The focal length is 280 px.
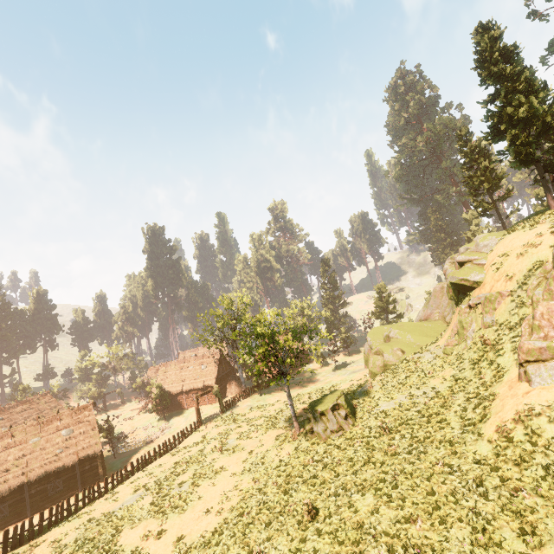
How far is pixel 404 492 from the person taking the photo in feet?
38.5

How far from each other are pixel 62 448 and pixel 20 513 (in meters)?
5.43

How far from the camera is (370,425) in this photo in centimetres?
1875

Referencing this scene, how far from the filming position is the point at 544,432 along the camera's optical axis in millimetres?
10578

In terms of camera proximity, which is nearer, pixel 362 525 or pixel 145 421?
pixel 362 525

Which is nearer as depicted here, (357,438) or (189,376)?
(357,438)

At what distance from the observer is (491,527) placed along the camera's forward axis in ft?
29.0

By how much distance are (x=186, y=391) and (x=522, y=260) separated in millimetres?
47903

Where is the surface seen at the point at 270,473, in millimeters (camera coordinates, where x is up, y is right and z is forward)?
(-13371, -443, 18891)

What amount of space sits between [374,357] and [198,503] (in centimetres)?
2199

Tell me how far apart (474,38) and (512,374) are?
87.3 feet

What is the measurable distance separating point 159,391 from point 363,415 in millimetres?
38512

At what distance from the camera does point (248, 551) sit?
12938 millimetres

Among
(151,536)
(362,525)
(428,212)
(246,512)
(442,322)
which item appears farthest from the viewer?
(428,212)

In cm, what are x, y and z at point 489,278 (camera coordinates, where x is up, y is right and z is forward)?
(-10, 1556, 2028)

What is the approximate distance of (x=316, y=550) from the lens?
442 inches

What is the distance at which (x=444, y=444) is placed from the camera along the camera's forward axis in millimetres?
13398

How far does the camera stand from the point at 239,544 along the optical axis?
13641 mm

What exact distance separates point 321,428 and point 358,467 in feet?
16.4

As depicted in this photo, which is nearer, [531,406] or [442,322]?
[531,406]

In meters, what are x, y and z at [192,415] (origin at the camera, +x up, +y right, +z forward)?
(-21.74, -13.21, 43.34)

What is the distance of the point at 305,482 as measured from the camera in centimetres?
1603

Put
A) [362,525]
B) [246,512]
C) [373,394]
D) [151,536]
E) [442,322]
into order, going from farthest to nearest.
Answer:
[442,322] → [373,394] → [151,536] → [246,512] → [362,525]
